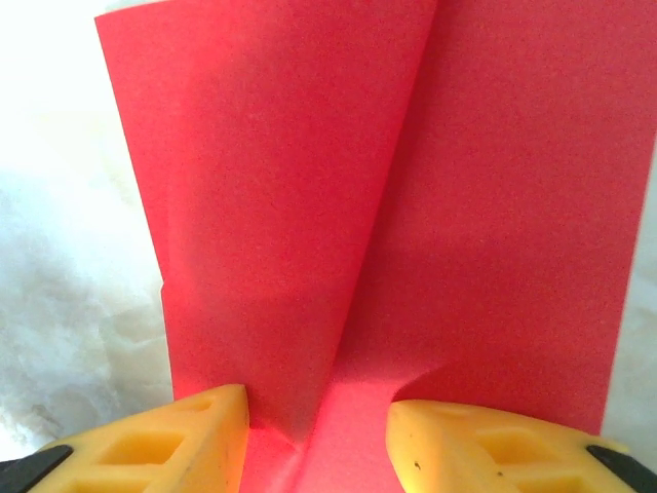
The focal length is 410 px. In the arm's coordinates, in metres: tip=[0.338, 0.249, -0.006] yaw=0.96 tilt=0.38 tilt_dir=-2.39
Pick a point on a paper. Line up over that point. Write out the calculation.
Paper: pixel (411, 204)
Where the gripper would land: (331, 403)
Gap right in the picture ≈ 0.015 m
Gap up in the picture ≈ 0.050 m
Picture right, in the arm's axes = (cos(yaw), sin(yaw)) = (cos(0.96), sin(0.96)) = (0.574, 0.819)
Picture up, in the arm's axes = (-sin(yaw), cos(yaw)) = (-0.819, 0.574)
Move = gap right × picture right + gap up × picture up = 0.015 × (0.574, 0.819) + 0.050 × (-0.819, 0.574) = (-0.032, 0.041) m
Target = tip + move = (0.338, 0.249) + (-0.032, 0.041) = (0.306, 0.290) m
Distance to move = √((-0.032)² + 0.041²) = 0.052 m
Lined up to begin with (within 0.02 m)? 0.052 ≥ 0.02, so no
